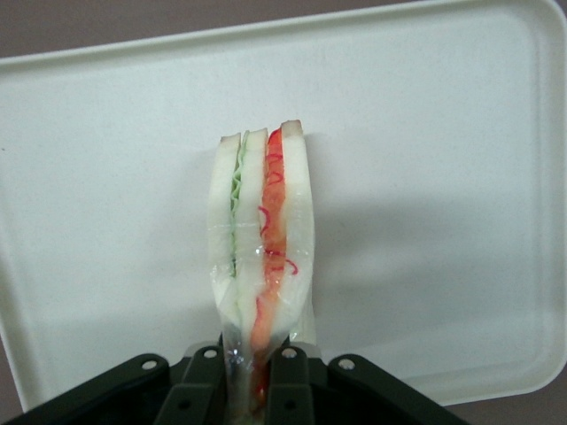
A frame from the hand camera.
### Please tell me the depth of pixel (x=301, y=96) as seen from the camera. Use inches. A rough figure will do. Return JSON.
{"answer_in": 8}

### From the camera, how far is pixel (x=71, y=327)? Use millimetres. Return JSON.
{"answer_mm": 235}

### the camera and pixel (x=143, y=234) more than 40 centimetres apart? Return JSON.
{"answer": false}

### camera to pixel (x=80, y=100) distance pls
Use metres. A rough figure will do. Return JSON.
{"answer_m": 0.21}

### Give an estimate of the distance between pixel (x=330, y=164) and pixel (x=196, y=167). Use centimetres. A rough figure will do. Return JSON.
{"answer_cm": 9}

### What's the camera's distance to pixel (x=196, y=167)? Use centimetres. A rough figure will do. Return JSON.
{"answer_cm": 22}

